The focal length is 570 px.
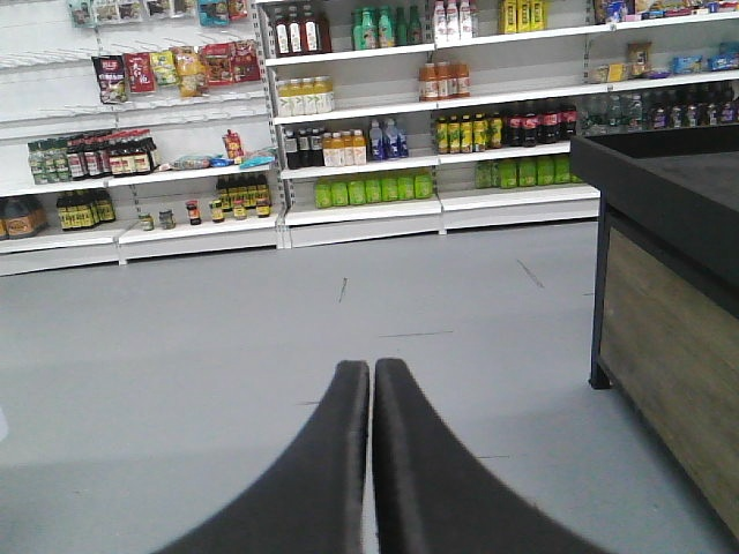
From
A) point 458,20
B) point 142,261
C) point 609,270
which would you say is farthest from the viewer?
point 142,261

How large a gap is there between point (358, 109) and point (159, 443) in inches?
82.21

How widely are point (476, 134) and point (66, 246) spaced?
7.702ft

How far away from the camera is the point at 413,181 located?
328.2 centimetres

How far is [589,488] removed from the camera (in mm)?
1335

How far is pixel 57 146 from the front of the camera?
321.2cm

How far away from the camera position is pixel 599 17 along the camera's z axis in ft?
9.98

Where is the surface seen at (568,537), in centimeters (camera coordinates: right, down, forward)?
(2.1, 2.9, 6.1)

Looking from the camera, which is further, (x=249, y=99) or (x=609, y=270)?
(x=249, y=99)

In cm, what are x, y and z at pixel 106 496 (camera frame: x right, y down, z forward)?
(-65.5, 59.9, 146.2)

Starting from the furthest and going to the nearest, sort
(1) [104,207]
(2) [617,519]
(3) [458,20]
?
(1) [104,207], (3) [458,20], (2) [617,519]

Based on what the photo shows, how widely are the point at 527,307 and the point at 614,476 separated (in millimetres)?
925

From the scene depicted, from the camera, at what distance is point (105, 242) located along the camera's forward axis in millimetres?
3187

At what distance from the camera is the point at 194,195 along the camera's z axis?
3.48 meters

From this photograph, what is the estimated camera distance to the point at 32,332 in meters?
2.47

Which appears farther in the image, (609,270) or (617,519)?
(609,270)

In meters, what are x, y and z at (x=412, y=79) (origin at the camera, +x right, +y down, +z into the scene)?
(0.265, -1.038, 3.273)

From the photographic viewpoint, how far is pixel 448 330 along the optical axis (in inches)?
83.45

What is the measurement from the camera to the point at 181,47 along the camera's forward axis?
10.408ft

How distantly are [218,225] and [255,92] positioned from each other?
2.593 ft

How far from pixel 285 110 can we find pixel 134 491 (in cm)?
212.6

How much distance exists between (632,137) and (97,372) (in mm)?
1907

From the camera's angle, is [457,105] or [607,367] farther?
[457,105]
